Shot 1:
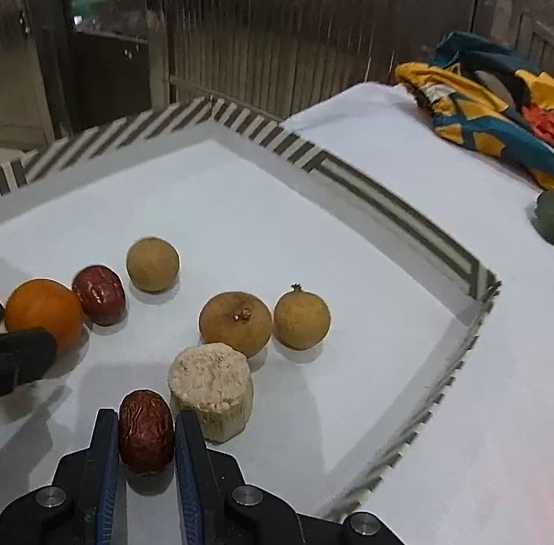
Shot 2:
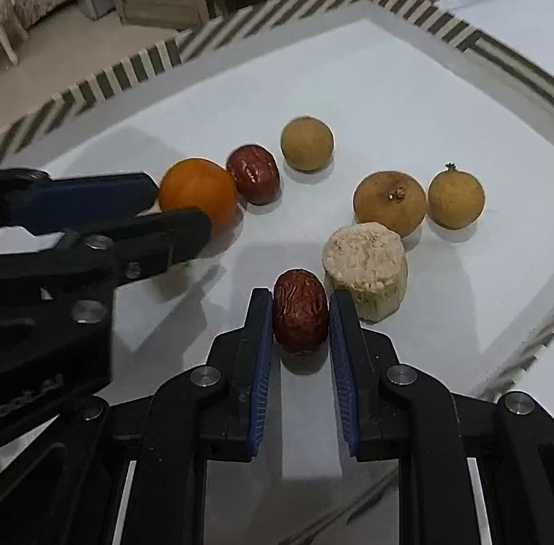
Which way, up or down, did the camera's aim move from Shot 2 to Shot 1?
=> Up
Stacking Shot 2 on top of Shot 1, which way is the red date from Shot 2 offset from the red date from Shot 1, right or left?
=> Right
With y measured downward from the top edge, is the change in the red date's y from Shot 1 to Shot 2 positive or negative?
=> Negative
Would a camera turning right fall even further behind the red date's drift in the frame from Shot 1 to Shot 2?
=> No
